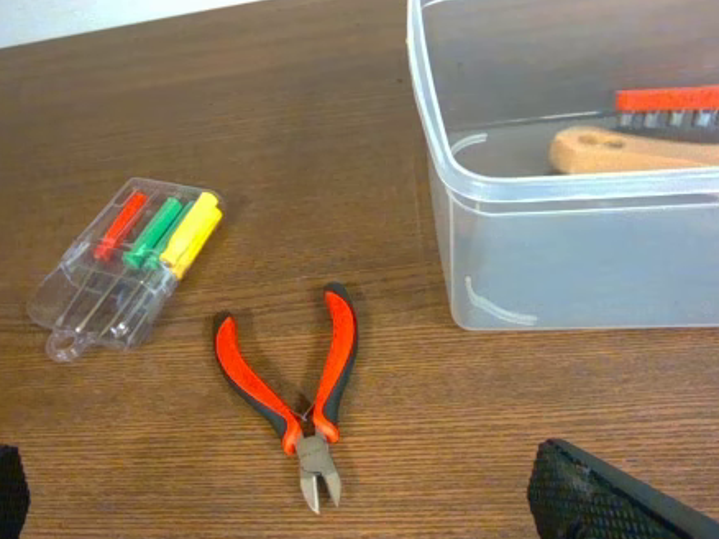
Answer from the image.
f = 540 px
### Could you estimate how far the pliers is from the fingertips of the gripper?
13.0 centimetres

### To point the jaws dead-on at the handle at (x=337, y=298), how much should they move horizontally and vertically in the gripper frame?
right 2.8 centimetres and down 5.0 centimetres

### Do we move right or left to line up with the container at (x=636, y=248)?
right

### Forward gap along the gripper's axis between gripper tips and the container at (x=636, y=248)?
10.8 centimetres

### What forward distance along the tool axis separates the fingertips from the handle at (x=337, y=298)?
16.2 centimetres

